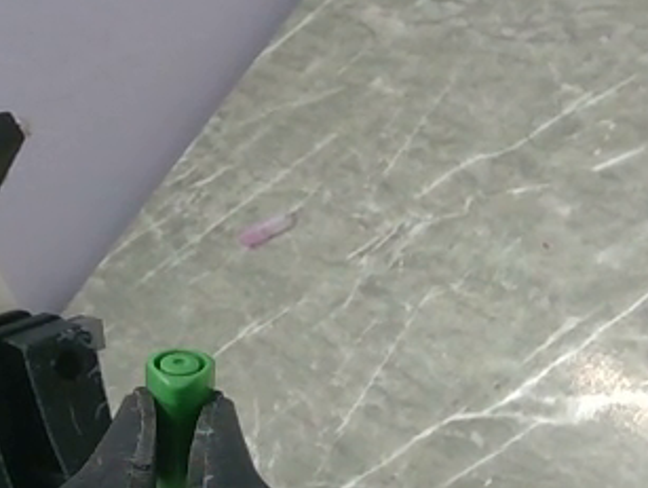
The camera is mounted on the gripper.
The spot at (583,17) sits 51.7cm from the camera.
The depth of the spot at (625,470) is 38.2cm.
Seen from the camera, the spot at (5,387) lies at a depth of 19.1cm.
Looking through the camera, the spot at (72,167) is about 65.7cm away.
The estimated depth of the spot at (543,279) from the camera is 44.9cm.
